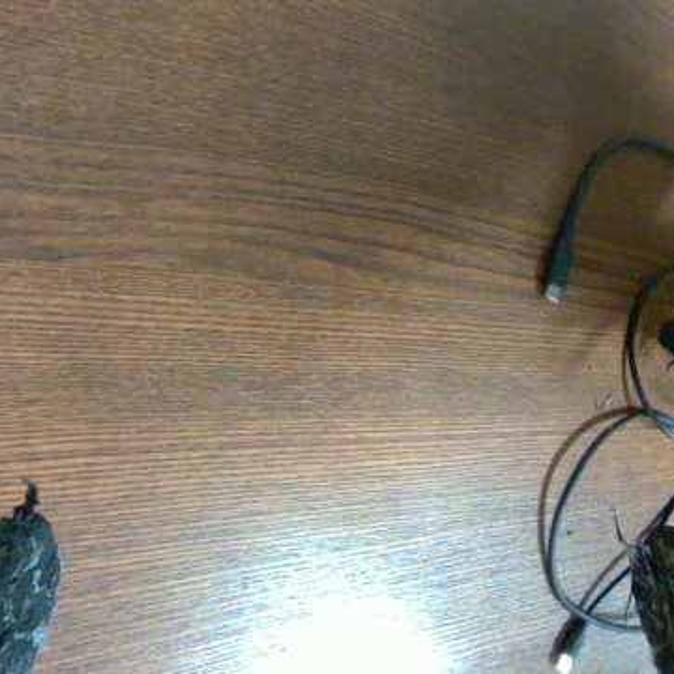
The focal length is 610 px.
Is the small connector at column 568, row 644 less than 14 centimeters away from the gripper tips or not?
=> No.
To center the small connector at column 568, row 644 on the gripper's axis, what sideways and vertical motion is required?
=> Right: 11.2 centimeters, down: 21.6 centimeters.
